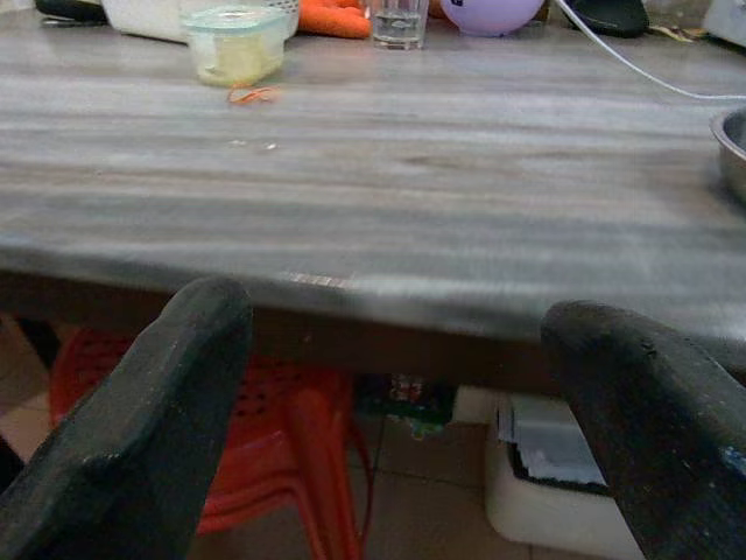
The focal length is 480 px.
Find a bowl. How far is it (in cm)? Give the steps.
Pixel: (491, 20)
Endpoints: (449, 18), (532, 18)
Size in pixels = 532 - 449 = 83 px
Real size ≈ 9.8 cm
Depth = focal length × real size / size in pixels = 480 × 9.8 / 83 = 56.7 cm
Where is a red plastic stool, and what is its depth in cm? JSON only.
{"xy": [291, 426], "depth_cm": 47.2}
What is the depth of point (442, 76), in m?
0.41
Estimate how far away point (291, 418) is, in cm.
47.1
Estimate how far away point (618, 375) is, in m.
0.08
